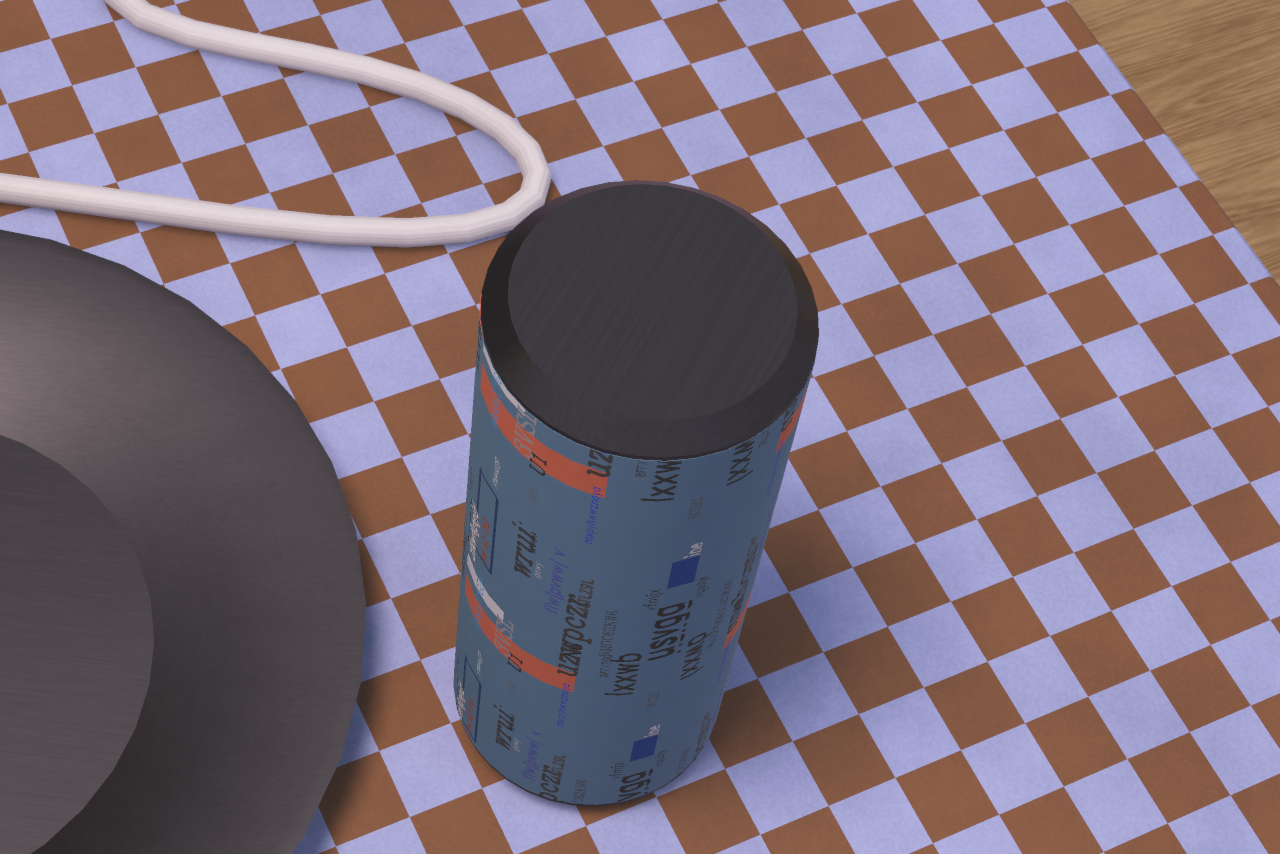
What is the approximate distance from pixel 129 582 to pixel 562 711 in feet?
0.337

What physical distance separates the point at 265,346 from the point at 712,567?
16.1cm

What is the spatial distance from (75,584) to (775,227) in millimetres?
178

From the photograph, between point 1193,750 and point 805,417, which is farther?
point 805,417

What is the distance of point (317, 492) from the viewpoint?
0.488 meters

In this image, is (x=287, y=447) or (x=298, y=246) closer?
(x=287, y=447)

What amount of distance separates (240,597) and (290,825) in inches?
2.07

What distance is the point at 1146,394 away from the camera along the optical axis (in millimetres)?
541

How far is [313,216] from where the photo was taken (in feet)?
1.764

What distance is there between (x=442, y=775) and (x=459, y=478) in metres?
0.068

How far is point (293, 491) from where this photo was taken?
489mm

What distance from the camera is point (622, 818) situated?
0.473m

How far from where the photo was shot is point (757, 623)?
1.640 ft

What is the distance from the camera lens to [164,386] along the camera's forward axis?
502mm

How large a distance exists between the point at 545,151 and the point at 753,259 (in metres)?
0.189

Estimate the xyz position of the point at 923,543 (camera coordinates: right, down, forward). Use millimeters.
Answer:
(60, 25, 514)

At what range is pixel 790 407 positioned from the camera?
37.3 cm

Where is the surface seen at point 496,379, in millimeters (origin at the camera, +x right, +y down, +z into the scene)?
(-22, -7, 373)

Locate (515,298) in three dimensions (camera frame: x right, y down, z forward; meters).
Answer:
(-0.019, -0.020, 0.373)

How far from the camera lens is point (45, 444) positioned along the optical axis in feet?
1.644

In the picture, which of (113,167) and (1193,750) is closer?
(1193,750)
